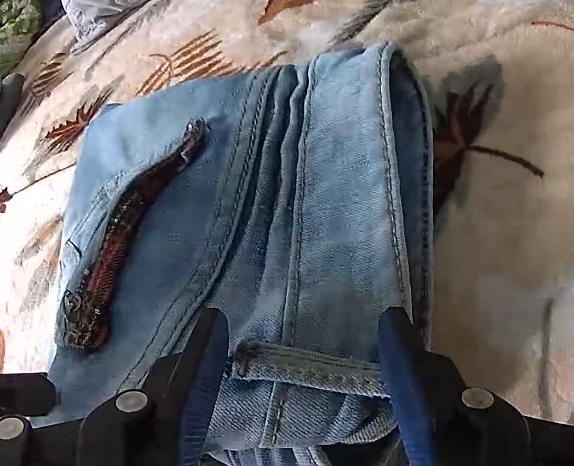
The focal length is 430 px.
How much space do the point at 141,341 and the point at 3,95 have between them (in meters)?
0.60

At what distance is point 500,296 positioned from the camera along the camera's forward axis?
0.515 ft

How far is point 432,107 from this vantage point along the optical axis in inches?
8.61

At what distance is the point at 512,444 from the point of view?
0.06 metres

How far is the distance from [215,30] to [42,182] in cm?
23.8

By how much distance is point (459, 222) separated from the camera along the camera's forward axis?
179mm

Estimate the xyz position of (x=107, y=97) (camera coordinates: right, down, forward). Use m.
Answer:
(-0.196, -0.145, 0.421)

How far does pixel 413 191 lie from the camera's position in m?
0.16

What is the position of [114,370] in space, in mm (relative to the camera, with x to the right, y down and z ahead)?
(-71, 57, 160)

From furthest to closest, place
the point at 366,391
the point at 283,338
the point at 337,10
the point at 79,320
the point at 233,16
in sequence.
1. the point at 233,16
2. the point at 337,10
3. the point at 79,320
4. the point at 283,338
5. the point at 366,391

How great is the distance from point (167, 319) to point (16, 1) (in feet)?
2.66

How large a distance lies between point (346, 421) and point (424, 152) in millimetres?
107

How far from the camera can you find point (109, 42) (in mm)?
524

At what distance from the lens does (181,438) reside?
73 mm

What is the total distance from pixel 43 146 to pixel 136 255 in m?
0.36

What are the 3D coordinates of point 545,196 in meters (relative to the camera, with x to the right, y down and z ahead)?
(0.114, -0.015, 0.165)

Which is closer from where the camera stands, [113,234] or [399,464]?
[399,464]

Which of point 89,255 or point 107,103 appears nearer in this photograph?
point 89,255

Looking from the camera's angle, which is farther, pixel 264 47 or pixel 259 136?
pixel 264 47

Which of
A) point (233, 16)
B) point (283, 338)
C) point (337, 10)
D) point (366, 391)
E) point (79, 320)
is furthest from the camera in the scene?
point (233, 16)

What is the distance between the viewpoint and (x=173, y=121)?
0.21 m

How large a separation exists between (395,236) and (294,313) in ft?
0.14

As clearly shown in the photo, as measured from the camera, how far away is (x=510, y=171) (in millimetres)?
178
